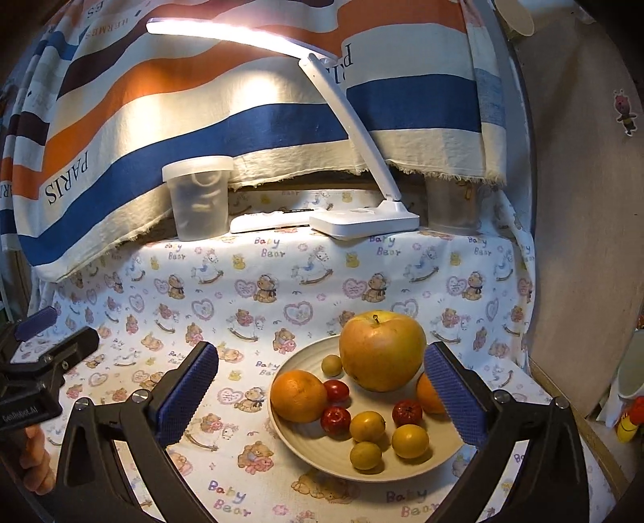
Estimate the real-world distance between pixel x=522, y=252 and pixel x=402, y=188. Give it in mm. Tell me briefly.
The straight-line distance between pixel x=522, y=252 and pixel x=402, y=188 is 195 mm.
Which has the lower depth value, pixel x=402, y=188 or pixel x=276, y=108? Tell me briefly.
Between pixel x=402, y=188 and pixel x=276, y=108, the one closer to the camera is pixel x=276, y=108.
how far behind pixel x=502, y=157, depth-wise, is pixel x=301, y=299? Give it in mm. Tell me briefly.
Relative to the camera, pixel x=301, y=299 is deeper than pixel x=502, y=157 by 123 mm.
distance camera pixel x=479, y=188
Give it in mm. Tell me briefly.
The camera is separated from pixel x=479, y=188 by 260 mm.
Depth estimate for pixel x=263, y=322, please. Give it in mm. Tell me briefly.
Seen from the camera, pixel x=263, y=322 lies at a depth of 308 mm.
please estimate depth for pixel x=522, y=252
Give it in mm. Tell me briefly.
The camera is separated from pixel x=522, y=252 by 251 mm.
